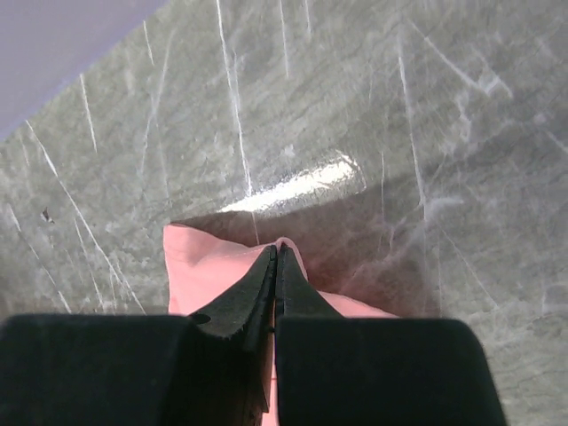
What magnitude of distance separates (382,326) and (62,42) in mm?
308

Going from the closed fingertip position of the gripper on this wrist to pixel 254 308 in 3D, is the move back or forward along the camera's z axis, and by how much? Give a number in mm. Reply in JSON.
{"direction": "back", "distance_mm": 67}

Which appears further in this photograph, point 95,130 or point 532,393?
point 95,130

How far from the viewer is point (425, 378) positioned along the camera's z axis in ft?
0.098

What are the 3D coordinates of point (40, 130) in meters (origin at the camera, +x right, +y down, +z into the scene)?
(-0.236, -0.076, 0.325)

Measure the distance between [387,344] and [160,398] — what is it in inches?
0.81

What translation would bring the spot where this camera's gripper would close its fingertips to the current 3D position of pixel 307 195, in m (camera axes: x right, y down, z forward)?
(0.016, -0.029, 0.086)

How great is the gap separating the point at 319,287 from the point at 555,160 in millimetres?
158

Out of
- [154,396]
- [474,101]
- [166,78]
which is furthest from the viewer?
[166,78]

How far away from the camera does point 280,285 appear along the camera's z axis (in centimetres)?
9.9

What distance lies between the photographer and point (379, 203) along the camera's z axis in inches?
8.55

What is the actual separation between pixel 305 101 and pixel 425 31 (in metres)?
0.077

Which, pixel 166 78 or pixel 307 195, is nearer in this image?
pixel 307 195

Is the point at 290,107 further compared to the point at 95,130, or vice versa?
the point at 95,130

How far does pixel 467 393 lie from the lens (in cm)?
2.9

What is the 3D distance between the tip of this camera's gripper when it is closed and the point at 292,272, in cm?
4.1

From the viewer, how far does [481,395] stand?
2.9cm

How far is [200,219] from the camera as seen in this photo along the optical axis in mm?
276

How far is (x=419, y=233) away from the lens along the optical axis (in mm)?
212

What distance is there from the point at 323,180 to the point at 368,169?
3.0cm

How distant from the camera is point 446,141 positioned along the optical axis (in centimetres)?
19.4

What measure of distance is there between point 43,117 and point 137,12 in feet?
0.487

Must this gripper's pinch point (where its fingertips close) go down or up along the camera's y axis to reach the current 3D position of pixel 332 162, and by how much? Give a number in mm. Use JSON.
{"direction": "up", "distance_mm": 49}

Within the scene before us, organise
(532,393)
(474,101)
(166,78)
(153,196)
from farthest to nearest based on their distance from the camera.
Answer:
1. (153,196)
2. (166,78)
3. (532,393)
4. (474,101)

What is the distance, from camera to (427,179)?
0.203 meters

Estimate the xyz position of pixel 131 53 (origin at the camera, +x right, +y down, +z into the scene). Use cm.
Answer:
(-12.2, -12.0, 26.3)

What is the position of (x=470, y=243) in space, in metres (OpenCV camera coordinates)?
(0.105, 0.019, 0.202)
